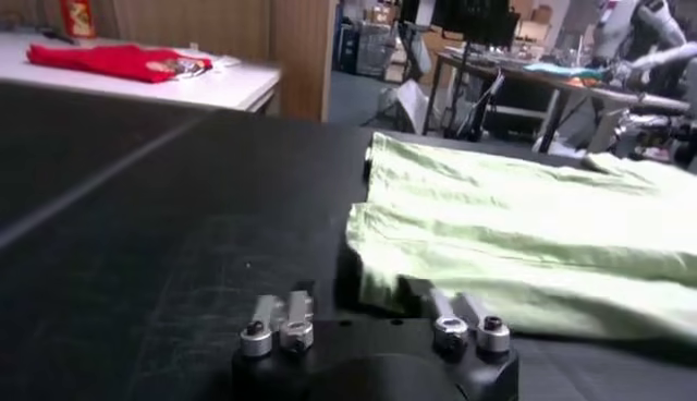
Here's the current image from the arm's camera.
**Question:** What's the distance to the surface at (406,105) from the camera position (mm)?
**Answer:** The camera is 3106 mm from the surface at (406,105).

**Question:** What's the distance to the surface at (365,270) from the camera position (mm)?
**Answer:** The camera is 224 mm from the surface at (365,270).

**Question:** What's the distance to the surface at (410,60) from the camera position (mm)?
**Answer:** The camera is 3655 mm from the surface at (410,60).

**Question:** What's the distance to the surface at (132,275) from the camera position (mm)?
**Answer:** The camera is 220 mm from the surface at (132,275).

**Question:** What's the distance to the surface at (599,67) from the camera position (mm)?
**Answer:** The camera is 2432 mm from the surface at (599,67).

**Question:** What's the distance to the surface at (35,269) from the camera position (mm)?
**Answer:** The camera is 213 mm from the surface at (35,269).

